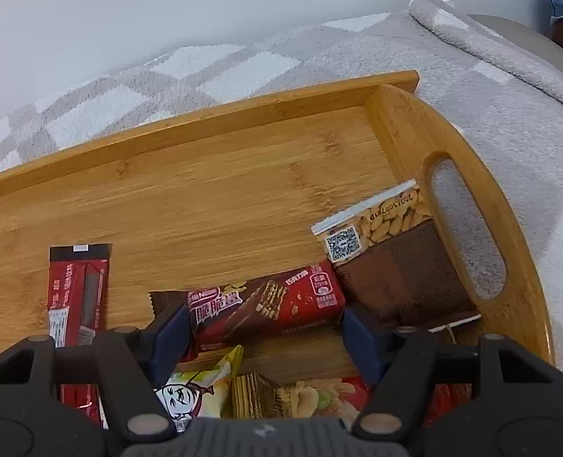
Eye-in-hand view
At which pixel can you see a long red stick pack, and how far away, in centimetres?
<78, 291>, 19.1cm

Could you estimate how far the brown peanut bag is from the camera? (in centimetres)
17.4cm

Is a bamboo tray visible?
yes

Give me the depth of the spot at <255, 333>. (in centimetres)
16.5cm

